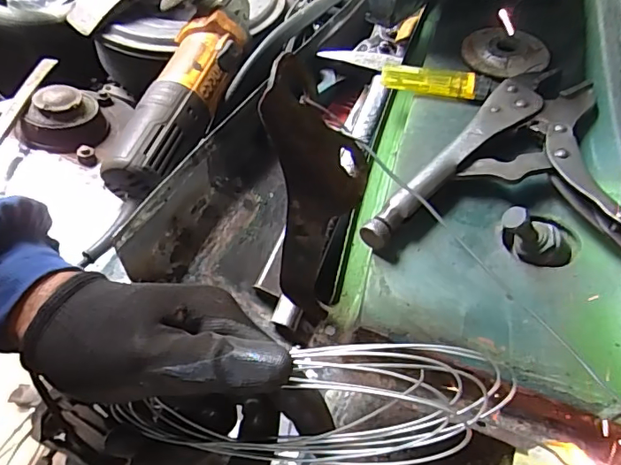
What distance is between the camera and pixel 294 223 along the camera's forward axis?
26.7 centimetres

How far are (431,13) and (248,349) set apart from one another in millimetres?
401

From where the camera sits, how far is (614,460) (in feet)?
0.817

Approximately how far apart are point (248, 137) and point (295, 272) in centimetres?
20.0

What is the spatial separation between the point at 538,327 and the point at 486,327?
2.7 cm

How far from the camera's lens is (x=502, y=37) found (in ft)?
1.369

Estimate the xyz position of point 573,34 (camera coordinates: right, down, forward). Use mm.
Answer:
(222, -167, 431)

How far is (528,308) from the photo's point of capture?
28.1 centimetres

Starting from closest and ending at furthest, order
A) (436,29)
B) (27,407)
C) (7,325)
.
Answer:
(7,325)
(436,29)
(27,407)

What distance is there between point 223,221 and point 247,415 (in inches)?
7.73

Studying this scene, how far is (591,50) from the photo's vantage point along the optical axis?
40.8 centimetres

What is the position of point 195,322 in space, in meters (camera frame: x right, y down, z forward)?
(-0.057, 0.045, 0.254)

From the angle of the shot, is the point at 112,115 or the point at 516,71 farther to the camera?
the point at 112,115

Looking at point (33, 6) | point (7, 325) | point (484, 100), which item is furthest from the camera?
point (33, 6)

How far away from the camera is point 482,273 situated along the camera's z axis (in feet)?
0.964

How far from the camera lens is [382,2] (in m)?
0.402

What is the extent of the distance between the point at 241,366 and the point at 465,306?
0.422ft

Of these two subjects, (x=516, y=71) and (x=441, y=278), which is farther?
(x=516, y=71)

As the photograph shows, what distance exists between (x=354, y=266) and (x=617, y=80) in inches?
9.21

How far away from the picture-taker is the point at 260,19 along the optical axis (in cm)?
60.8

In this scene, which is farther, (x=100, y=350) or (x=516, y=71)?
(x=516, y=71)

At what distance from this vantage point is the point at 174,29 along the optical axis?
0.568 meters

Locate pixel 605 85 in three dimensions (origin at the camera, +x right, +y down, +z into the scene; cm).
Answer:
(21.4, -10.7, 37.0)
